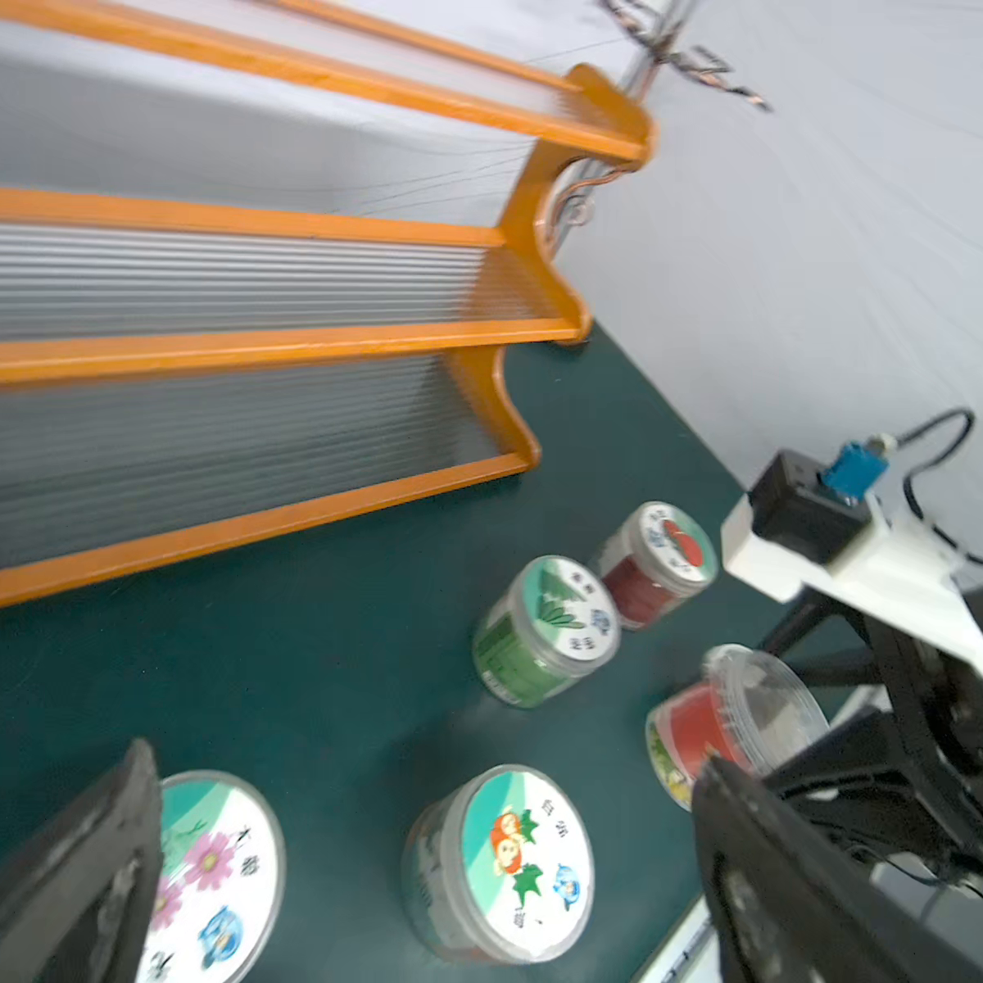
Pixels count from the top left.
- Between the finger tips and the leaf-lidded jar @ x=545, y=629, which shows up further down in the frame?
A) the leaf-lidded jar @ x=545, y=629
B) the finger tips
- B) the finger tips
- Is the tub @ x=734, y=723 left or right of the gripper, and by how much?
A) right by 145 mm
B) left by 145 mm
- A) right by 145 mm
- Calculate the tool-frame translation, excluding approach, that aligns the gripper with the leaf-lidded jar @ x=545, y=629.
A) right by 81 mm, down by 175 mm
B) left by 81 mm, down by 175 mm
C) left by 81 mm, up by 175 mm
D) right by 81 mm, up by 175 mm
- A) right by 81 mm, down by 175 mm
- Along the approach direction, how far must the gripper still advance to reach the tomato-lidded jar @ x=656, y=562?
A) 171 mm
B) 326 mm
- B) 326 mm
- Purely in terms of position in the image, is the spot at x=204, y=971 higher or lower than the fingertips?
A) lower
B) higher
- A) lower
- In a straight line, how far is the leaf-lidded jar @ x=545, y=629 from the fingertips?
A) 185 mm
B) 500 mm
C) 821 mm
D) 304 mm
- D) 304 mm
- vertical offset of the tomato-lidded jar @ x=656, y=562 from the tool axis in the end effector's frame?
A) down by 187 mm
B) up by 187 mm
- A) down by 187 mm
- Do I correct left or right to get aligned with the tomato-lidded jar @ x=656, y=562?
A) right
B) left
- A) right
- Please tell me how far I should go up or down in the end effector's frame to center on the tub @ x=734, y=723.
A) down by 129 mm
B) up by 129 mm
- A) down by 129 mm
